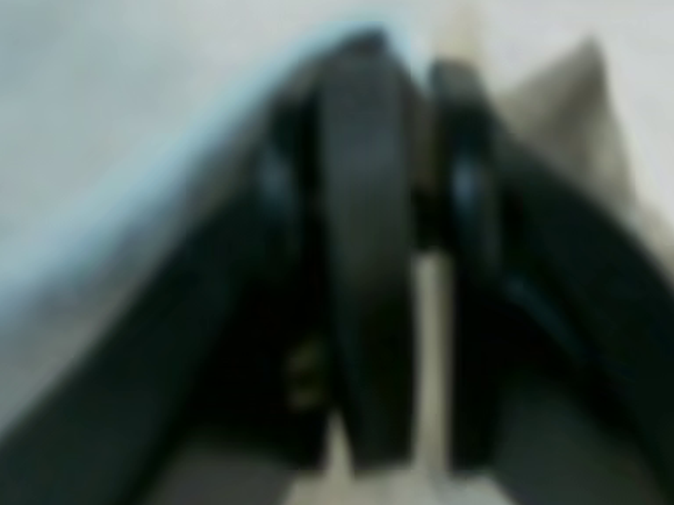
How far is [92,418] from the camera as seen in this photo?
7.2 cm

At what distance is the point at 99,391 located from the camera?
7.5 centimetres

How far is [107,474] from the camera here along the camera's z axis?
0.066 metres

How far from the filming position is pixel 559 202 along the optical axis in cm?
9.3
